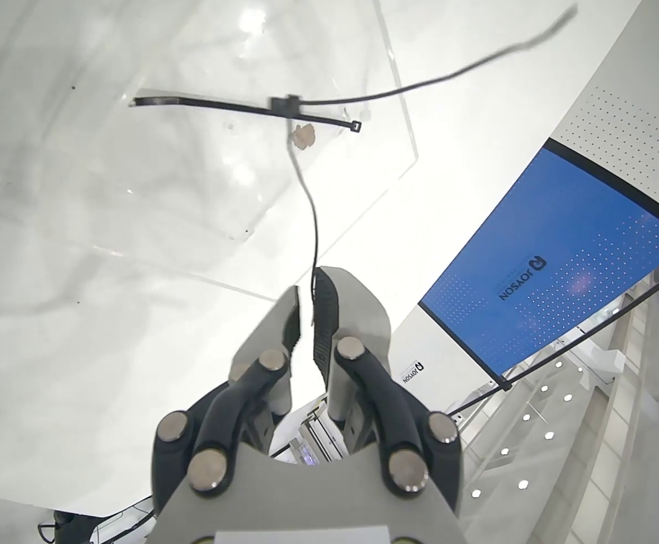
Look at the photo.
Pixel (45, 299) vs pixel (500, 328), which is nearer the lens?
Pixel (45, 299)

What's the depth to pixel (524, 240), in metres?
1.804 m

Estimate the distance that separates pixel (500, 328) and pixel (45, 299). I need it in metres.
2.436 m

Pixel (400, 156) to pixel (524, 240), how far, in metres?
2.049 m

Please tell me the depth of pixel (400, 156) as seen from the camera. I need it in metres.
0.187 m

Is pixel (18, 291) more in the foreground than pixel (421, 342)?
Yep

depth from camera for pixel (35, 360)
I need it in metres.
0.123 m

